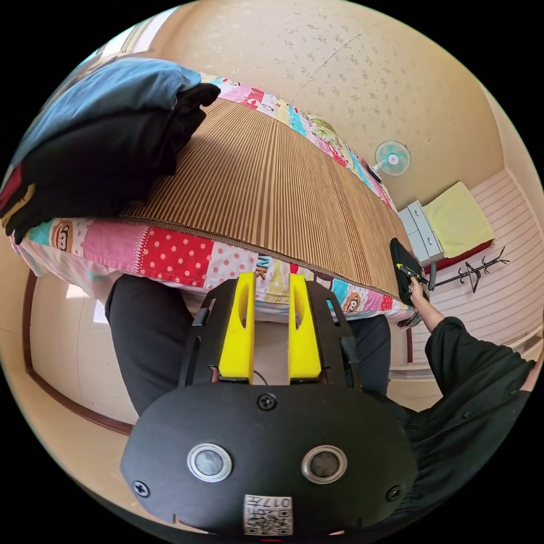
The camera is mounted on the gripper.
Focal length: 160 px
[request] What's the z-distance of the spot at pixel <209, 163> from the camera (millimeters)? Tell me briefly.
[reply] In camera coordinates, the spot at pixel <209, 163> has a depth of 323 millimeters.
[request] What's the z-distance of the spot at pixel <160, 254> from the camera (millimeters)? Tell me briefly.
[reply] In camera coordinates, the spot at pixel <160, 254> has a depth of 225 millimeters.
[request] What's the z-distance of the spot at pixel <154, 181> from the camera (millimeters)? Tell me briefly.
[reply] In camera coordinates, the spot at pixel <154, 181> has a depth of 241 millimeters.
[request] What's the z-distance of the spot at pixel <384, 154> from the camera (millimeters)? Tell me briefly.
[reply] In camera coordinates, the spot at pixel <384, 154> has a depth of 1097 millimeters.
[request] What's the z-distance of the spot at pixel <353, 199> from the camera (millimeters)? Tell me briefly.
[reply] In camera coordinates, the spot at pixel <353, 199> has a depth of 707 millimeters.
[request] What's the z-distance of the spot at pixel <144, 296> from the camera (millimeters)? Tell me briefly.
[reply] In camera coordinates, the spot at pixel <144, 296> has a depth of 212 millimeters.
